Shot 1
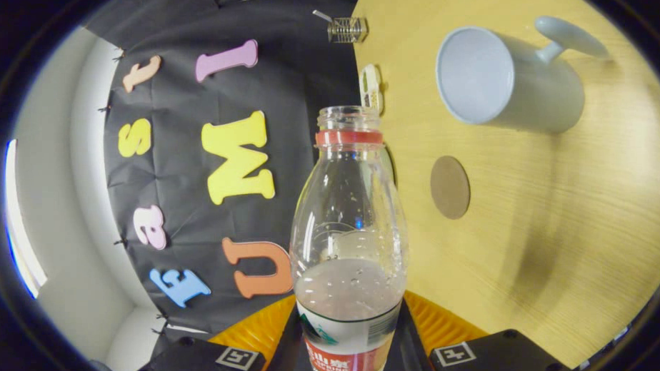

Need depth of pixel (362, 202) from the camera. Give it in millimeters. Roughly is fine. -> Approximately 98 millimetres.
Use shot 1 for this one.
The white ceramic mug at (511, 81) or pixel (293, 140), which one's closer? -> The white ceramic mug at (511, 81).
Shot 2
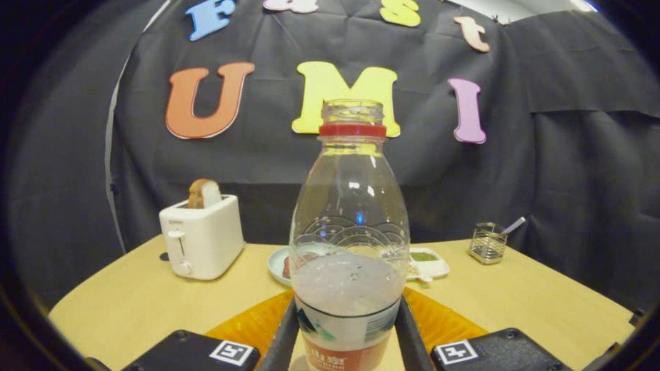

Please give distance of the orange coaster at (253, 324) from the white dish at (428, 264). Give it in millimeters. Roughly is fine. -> Approximately 496 millimetres.
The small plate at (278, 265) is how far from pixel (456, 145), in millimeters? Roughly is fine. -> Approximately 731 millimetres.
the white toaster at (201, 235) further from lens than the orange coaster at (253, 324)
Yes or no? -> Yes.
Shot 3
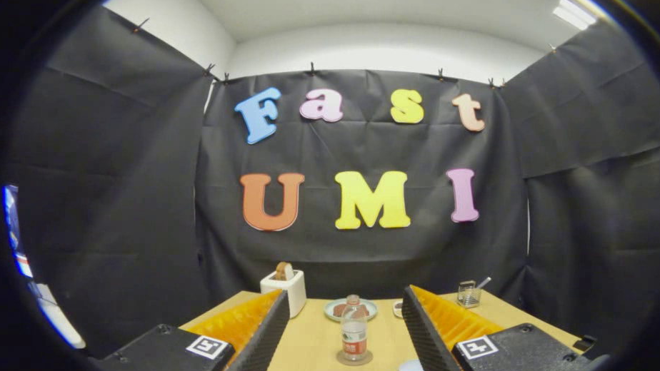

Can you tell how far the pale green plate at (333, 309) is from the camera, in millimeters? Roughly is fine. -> Approximately 776 millimetres.
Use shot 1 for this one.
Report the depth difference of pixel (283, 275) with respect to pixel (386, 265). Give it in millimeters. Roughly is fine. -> Approximately 744 millimetres.
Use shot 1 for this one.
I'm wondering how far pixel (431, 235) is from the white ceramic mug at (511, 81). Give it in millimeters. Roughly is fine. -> Approximately 371 millimetres.
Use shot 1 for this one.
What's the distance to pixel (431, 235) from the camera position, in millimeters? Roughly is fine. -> Approximately 392 millimetres.
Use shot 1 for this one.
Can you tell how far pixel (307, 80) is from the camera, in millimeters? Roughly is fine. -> Approximately 807 millimetres.
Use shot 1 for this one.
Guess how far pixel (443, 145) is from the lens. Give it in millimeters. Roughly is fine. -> Approximately 319 millimetres.
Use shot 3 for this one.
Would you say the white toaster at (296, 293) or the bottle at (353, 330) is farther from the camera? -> The white toaster.
